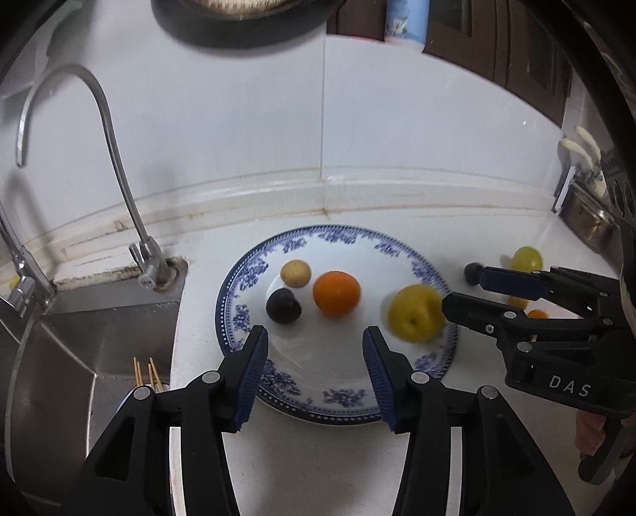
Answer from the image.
What's the actual width across the big orange @ (x=336, y=289) in millimetres? -> Around 37 millimetres across.
Distance between the big orange @ (x=336, y=289) and the blue-patterned plate @ (x=314, y=378) please
Answer in millimetres. -> About 71 millimetres.
Where along the depth axis is the yellow-green fruit @ (x=416, y=318), counting from the camera in millimetres? -> About 167 millimetres.
What's the camera's distance to the big orange @ (x=336, y=289) in millimetres? -> The big orange @ (x=336, y=289) sits about 191 millimetres away.
What's the depth to the blue-patterned plate in millimetres? -> Depth: 168 millimetres.
